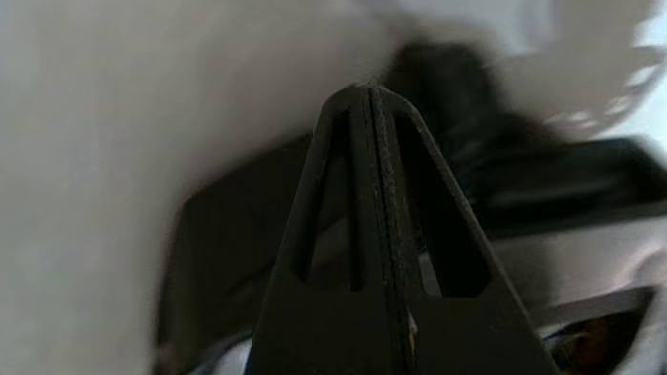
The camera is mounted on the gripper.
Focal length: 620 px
Is the distance from the camera to the spot at pixel (x=72, y=187) smaller than the distance from the camera to the spot at pixel (x=73, y=337)? Yes
checking depth order, the spot at pixel (x=503, y=145) or the spot at pixel (x=257, y=114) nearer the camera? The spot at pixel (x=503, y=145)
What's the distance from my viewpoint to the spot at pixel (x=635, y=69)? Use mm. About 691mm
How far from the camera would you say the spot at pixel (x=193, y=223) is? Use mm. About 587mm
Could you tell me how far apart the spot at pixel (x=503, y=145) and the spot at pixel (x=72, y=187) really are? Use mm. About 399mm
What's the z-distance of the spot at pixel (x=477, y=160) from the camera? Use mm. About 456mm
